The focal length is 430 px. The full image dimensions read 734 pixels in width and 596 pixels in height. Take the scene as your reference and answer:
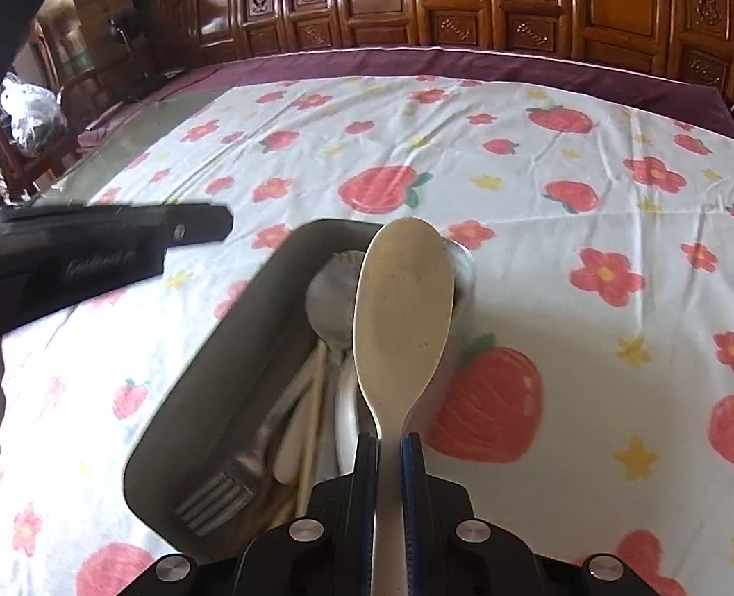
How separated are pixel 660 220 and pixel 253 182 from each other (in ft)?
1.30

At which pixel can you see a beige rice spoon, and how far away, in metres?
(401,318), 0.130 metres

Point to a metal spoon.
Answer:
[332, 305]

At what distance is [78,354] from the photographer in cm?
31.5

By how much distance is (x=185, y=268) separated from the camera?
14.10 inches

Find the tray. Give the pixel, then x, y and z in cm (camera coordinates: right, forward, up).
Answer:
(223, 354), at (-8.2, 23.2, -3.1)

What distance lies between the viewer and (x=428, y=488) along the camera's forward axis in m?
0.09

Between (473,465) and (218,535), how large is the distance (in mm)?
143

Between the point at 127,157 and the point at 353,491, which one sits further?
the point at 127,157

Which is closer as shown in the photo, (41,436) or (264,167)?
(41,436)

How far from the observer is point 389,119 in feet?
1.59

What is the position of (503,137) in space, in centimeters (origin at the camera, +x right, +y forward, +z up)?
(14.1, 41.6, 17.3)

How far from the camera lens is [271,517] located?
199mm

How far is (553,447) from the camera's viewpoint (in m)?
0.20

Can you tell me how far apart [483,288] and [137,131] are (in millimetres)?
758

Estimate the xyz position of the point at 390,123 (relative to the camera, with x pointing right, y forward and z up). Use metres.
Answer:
(0.026, 0.475, 0.207)

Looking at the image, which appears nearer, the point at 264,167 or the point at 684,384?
the point at 684,384

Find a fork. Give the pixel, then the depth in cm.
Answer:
(223,488), 21.6 cm

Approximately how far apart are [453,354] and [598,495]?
11.3 centimetres

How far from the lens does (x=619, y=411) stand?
20.3 centimetres

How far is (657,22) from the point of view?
73.0cm
